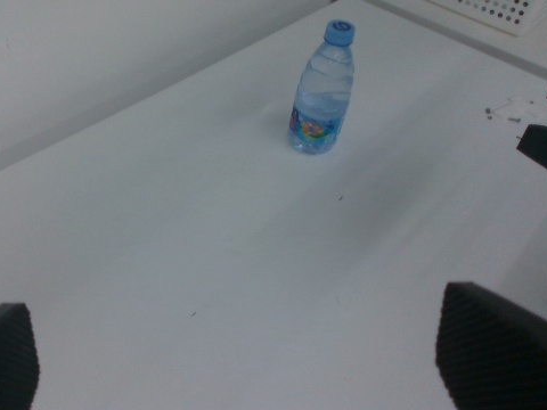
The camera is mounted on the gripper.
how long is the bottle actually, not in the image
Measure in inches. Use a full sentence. The longest measurement of the bottle is around 6.6 inches.
